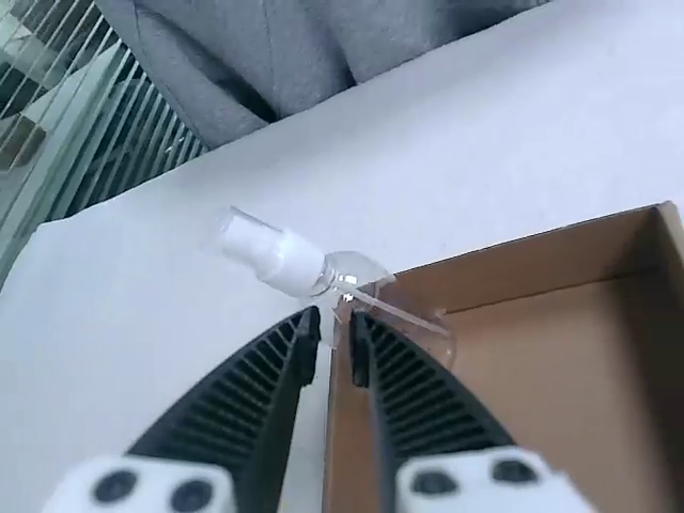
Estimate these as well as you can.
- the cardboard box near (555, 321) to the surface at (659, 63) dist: 0.16 meters
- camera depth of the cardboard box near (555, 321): 0.24 meters
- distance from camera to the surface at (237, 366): 0.10 meters
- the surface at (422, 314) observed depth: 0.23 meters
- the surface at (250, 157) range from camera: 0.45 meters
